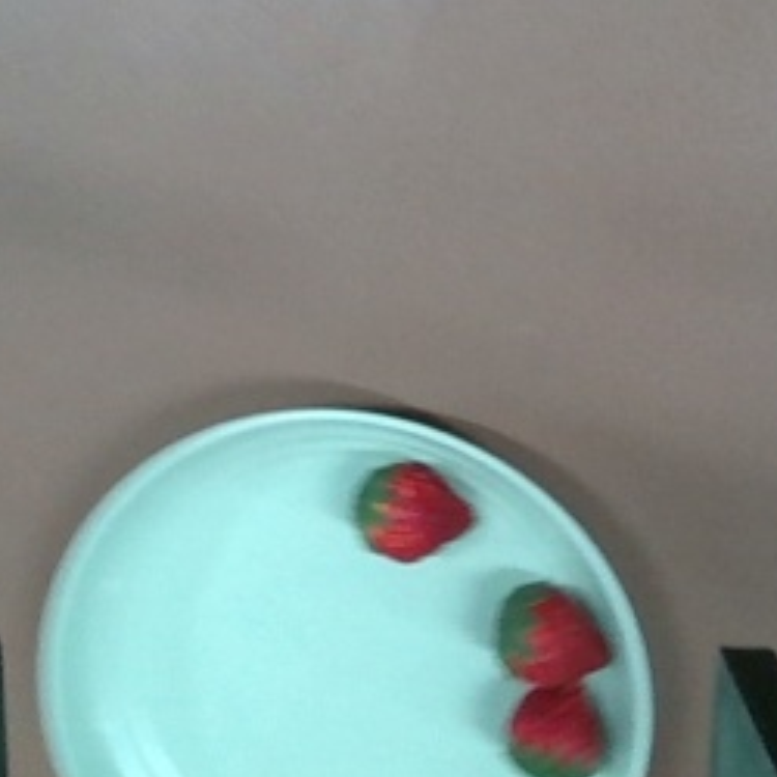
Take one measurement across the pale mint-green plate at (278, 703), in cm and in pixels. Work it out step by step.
True span ≈ 19.9 cm
Edges: (41, 694), (651, 694)
Apparent span = 651 − 41 = 610 px
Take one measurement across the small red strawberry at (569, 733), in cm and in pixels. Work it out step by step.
True span ≈ 2.9 cm
Edges: (511, 733), (604, 733)
Apparent span = 604 − 511 = 93 px
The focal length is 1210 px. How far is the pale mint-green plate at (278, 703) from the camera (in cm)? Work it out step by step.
Distance from the camera = focal length × true span ÷ apparent span = 1210 × 19.9 ÷ 610 = 39.5 cm
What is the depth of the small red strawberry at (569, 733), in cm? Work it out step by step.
Distance from the camera = focal length × true span ÷ apparent span = 1210 × 2.9 ÷ 93 = 37.7 cm
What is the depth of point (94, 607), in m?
0.40
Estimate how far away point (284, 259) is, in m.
0.40
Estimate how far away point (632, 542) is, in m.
0.40
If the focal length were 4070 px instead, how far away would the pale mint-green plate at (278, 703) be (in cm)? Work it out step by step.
Distance from the camera = focal length × true span ÷ apparent span = 4070 × 19.9 ÷ 610 = 132.8 cm
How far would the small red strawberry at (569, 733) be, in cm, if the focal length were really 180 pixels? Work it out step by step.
Distance from the camera = focal length × true span ÷ apparent span = 180 × 2.9 ÷ 93 = 5.6 cm
